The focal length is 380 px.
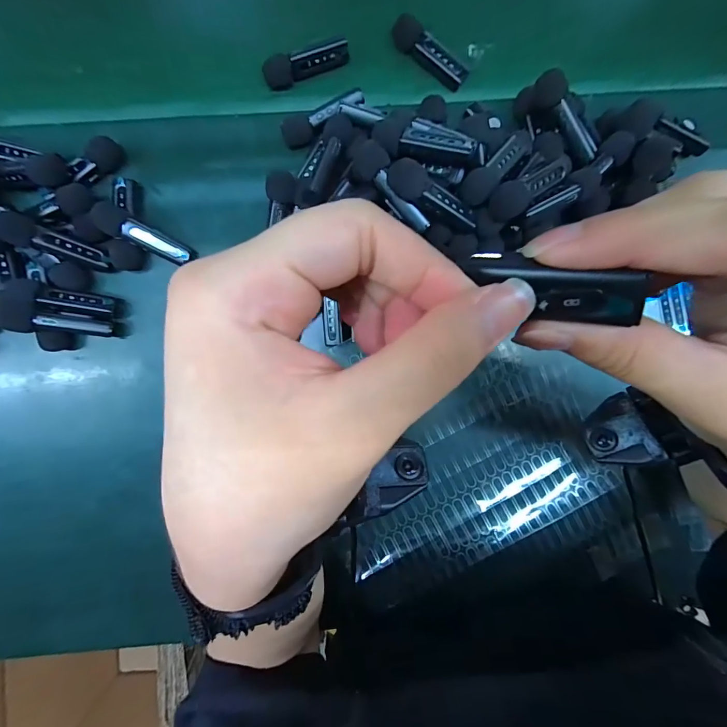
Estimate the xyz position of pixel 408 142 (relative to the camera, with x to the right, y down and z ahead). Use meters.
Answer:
(0.028, -0.137, 0.237)

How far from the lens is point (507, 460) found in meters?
0.306

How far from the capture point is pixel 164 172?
28.7 centimetres

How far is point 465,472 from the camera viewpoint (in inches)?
11.99

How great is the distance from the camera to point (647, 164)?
0.260m

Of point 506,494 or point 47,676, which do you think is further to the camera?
point 47,676

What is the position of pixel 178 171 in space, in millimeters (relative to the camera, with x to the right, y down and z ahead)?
(-139, -145, 289)

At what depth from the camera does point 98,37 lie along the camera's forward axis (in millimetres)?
343

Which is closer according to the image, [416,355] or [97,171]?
[416,355]

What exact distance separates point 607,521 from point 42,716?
2.810ft

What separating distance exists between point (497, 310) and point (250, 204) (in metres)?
0.266

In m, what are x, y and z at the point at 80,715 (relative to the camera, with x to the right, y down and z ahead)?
(-0.487, 0.604, 0.657)

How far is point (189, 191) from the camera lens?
0.290m

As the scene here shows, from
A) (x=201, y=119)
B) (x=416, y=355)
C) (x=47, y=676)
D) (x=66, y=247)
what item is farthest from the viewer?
(x=47, y=676)

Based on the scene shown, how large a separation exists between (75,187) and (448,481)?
13.71 inches

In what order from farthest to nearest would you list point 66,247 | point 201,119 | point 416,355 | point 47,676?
point 47,676 → point 201,119 → point 66,247 → point 416,355

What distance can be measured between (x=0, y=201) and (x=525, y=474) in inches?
17.39

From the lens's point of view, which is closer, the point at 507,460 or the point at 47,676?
the point at 507,460

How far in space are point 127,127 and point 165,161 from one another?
3.6cm

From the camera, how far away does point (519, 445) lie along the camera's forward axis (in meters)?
0.305

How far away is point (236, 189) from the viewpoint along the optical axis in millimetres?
294

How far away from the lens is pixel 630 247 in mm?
78

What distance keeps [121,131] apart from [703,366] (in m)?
0.365
